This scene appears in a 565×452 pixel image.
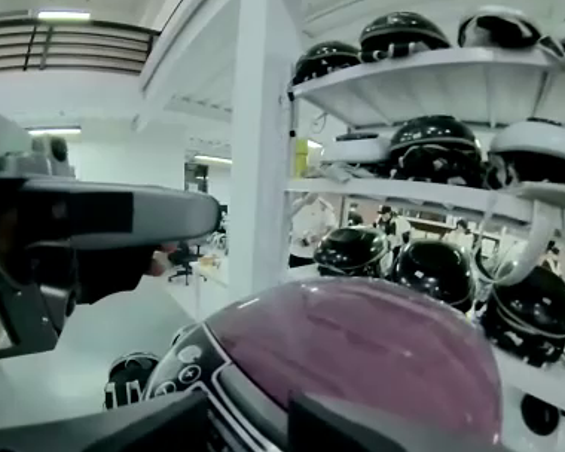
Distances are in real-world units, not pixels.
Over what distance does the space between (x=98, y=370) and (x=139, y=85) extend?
3.406 metres

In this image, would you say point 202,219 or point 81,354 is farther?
point 81,354

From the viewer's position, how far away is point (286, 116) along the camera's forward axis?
1006 mm

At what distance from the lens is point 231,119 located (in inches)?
143.69

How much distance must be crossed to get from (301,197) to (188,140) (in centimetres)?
421.1

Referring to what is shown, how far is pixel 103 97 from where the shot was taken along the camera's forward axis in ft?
8.098

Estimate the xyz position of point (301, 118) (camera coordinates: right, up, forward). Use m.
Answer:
(0.120, 0.651, 1.353)

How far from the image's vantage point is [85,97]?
2.330 m

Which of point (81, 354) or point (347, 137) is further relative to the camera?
point (81, 354)

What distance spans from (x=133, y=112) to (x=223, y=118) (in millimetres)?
1423

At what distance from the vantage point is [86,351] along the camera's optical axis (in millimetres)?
1119

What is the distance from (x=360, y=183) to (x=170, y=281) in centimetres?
361.9

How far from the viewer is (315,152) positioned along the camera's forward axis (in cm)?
102.2

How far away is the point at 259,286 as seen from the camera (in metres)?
1.080

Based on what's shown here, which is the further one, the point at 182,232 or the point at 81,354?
the point at 81,354

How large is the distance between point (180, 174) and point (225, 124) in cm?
135.3

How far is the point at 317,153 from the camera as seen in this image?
1.001 meters

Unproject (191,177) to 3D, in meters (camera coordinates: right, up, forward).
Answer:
(-2.287, 1.305, 5.520)

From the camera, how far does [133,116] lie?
3.284 m

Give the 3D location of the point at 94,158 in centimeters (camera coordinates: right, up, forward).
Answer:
(-313.7, 134.6, 312.4)

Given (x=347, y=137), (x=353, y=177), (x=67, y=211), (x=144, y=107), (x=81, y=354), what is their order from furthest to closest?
(x=144, y=107)
(x=81, y=354)
(x=347, y=137)
(x=353, y=177)
(x=67, y=211)

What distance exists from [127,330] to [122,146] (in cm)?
340.0

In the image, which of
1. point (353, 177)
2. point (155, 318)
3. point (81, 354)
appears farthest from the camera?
point (155, 318)
